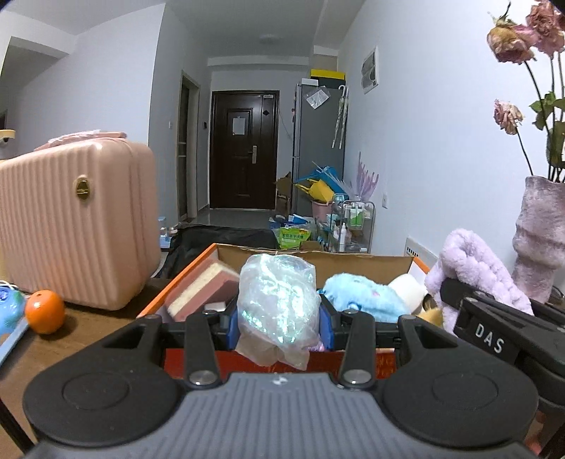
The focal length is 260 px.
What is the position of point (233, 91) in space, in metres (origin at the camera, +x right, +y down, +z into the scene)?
(-0.835, -2.529, 4.085)

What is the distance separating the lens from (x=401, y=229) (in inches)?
56.26

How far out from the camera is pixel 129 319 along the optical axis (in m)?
0.309

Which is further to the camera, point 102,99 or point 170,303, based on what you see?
point 102,99

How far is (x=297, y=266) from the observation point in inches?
5.77

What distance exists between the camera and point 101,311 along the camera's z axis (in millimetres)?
313

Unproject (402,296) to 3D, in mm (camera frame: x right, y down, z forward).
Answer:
(157, 79, 310)

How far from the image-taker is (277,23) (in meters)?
2.532

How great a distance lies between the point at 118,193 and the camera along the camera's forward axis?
0.904 feet

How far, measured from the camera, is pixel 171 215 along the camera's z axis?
307.2 cm

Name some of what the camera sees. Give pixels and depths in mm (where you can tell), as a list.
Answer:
- red cardboard box [386, 365]: 188 mm
- blue plush toy [364, 295]: 225 mm
- pink ribbed case [71, 219]: 258 mm
- crumpled clear plastic bag [277, 304]
- blue tissue pack [9, 311]

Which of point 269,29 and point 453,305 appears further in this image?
point 269,29

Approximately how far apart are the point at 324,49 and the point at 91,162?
3.736 metres

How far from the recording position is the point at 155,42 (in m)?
1.919

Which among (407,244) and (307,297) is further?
(407,244)

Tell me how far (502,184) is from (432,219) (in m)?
0.483

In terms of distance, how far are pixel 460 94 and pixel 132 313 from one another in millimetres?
1258

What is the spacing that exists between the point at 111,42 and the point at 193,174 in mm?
2297
